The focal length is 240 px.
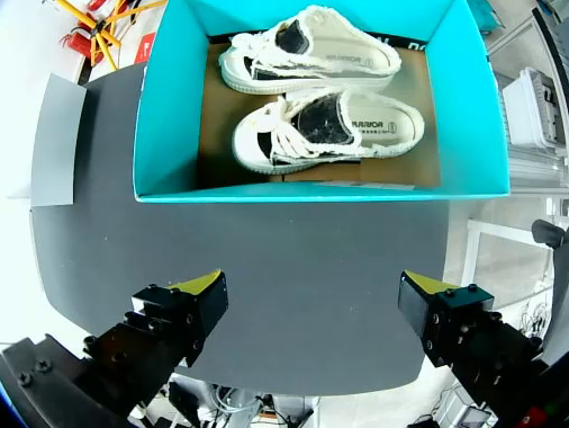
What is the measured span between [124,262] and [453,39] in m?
0.69

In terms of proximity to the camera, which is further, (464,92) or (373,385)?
(373,385)

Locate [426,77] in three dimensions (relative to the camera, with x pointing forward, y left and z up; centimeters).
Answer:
(29.2, -23.0, 22.5)

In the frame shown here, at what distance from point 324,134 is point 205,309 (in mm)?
201

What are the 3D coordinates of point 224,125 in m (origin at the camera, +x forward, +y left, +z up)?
(0.342, 0.096, 0.133)

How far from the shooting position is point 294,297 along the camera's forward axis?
1.203 ft

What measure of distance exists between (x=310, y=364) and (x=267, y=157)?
1.210 feet

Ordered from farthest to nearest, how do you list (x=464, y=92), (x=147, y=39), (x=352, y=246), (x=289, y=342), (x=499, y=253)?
(x=147, y=39) > (x=499, y=253) > (x=289, y=342) > (x=352, y=246) > (x=464, y=92)

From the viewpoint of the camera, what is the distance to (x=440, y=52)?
240 millimetres

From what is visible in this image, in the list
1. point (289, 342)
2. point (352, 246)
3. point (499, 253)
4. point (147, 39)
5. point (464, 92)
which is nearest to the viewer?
point (464, 92)

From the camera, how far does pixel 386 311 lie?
13.86 inches

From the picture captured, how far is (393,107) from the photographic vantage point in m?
0.27

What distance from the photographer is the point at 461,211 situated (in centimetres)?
97.3

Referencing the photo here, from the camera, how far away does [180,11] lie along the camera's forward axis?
8.57 inches

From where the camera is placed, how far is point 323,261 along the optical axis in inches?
13.97

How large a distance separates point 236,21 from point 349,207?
342 mm

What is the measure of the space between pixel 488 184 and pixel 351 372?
1.311 ft

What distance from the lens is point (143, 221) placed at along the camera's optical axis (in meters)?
0.39

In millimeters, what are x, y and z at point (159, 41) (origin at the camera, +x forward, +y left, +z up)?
(203, 164, 202)

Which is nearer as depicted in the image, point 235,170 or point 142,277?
point 235,170

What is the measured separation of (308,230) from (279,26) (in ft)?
0.95

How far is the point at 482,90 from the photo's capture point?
17.5cm
